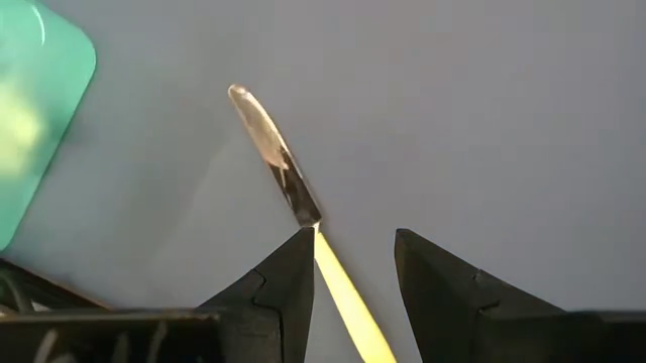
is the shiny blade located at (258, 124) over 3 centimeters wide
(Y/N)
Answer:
N.
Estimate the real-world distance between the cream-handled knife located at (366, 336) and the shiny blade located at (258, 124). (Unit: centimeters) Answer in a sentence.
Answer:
The shiny blade located at (258, 124) lies at a distance from the cream-handled knife located at (366, 336) of about 16.6 centimeters.
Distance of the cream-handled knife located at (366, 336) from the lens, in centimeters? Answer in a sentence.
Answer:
Measured from the camera, the cream-handled knife located at (366, 336) is 23.3 centimeters away.
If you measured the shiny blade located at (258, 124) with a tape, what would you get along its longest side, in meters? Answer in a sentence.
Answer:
The overall length of the shiny blade located at (258, 124) works out to 0.104 meters.
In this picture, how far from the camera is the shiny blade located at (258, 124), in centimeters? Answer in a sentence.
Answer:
The estimated depth of the shiny blade located at (258, 124) from the camera is 21.3 centimeters.
